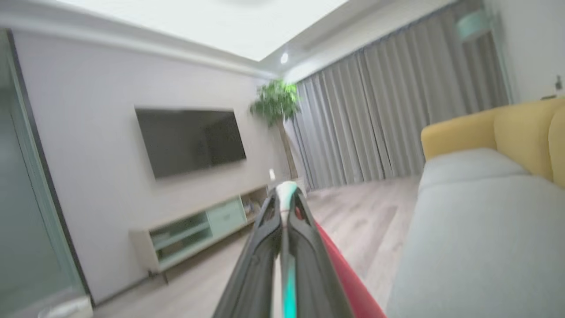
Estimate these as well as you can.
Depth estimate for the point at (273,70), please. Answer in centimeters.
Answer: The depth is 394.7 centimeters.
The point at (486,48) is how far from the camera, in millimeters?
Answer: 2464 millimeters.
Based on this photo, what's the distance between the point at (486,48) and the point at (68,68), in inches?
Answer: About 170.7 inches apart.
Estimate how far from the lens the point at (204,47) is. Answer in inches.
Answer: About 110.4 inches from the camera.
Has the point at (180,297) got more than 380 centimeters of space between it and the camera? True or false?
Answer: false
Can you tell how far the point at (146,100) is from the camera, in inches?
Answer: Looks like 87.4 inches.
